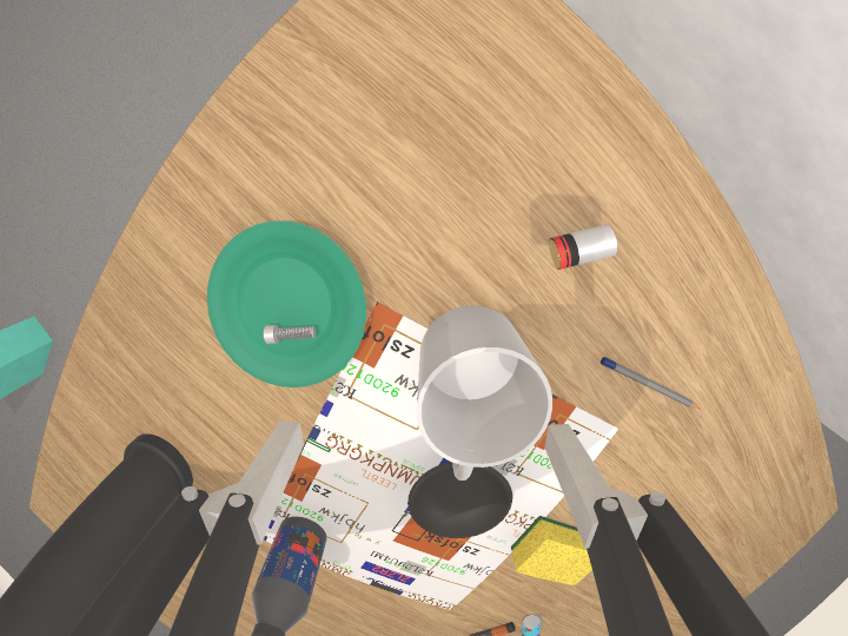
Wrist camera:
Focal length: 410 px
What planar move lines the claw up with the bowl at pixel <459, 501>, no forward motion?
Move the gripper 1.4 in right and 8.4 in down.
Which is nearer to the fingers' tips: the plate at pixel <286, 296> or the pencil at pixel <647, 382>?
The plate is nearer.
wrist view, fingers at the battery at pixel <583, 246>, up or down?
Looks like up.
